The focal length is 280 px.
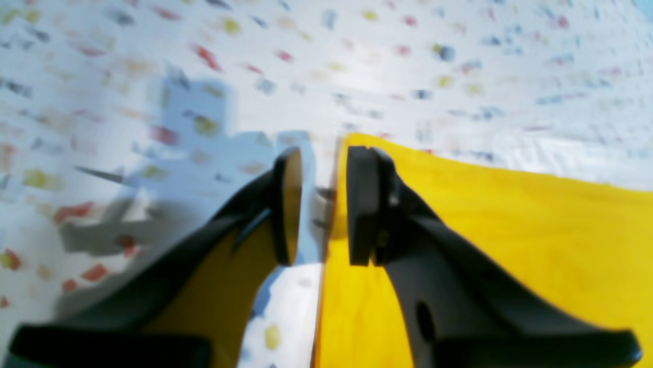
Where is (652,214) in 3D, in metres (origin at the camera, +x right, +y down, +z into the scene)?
(0.261, 0.022, 0.219)

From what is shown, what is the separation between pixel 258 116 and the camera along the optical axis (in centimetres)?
17.8

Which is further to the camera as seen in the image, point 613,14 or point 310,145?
point 613,14

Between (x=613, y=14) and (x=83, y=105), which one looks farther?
(x=613, y=14)

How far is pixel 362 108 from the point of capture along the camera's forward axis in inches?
7.54

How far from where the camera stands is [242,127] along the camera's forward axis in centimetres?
17.6

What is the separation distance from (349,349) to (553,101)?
0.240 metres

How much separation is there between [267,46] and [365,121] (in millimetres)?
83

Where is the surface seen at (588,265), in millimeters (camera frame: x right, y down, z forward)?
(192, 58, 203)

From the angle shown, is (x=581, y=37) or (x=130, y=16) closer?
(x=130, y=16)

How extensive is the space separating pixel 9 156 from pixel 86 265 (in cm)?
7.4

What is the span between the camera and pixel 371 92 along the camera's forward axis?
0.194 m

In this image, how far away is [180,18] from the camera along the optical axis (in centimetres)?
17.9

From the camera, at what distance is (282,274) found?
16.7 centimetres

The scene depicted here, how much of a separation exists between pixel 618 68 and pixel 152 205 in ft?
1.232

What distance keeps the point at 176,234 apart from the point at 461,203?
0.606 feet

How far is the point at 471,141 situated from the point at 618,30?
0.619ft

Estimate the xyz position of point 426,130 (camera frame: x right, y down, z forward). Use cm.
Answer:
(6.8, -4.1, 19.8)

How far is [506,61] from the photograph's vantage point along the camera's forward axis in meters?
0.216

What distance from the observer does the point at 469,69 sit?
0.210 metres

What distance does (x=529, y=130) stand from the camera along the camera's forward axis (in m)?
0.211
